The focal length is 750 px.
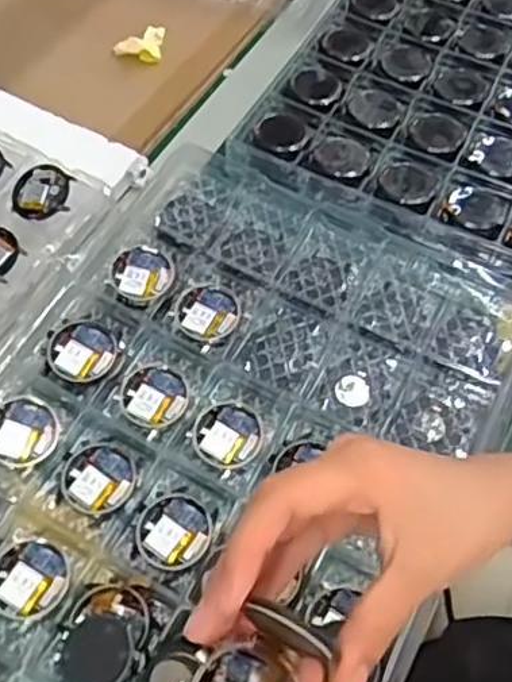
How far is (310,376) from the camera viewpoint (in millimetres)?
512

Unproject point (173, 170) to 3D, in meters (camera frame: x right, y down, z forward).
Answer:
(-0.064, -0.134, 0.584)

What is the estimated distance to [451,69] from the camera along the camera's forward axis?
0.669 meters

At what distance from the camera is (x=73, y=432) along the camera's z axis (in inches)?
19.44

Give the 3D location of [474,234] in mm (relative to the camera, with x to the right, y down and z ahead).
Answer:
(171, -83, 573)

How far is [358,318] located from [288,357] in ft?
0.191

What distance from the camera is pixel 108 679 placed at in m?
0.416

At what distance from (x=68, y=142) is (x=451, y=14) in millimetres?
392

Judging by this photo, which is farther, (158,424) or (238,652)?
(158,424)

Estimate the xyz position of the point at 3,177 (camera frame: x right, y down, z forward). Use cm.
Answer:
(-19.4, -12.6, 58.0)

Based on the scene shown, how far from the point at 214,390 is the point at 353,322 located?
0.109 meters

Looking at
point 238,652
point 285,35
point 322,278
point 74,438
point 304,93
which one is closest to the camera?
point 238,652

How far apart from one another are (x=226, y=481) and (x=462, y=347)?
0.185m

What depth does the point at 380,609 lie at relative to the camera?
0.288m

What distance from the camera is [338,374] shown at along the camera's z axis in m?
0.515

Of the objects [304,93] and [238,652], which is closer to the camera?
[238,652]

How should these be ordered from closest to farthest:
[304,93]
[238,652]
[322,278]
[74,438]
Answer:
[238,652] < [74,438] < [322,278] < [304,93]

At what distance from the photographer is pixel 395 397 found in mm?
508

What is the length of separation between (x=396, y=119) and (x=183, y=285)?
0.844 feet

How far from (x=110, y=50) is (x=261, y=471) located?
0.457 m

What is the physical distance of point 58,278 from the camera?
1.750 ft

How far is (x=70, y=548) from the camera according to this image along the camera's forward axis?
1.512ft

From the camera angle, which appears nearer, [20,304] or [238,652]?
[238,652]
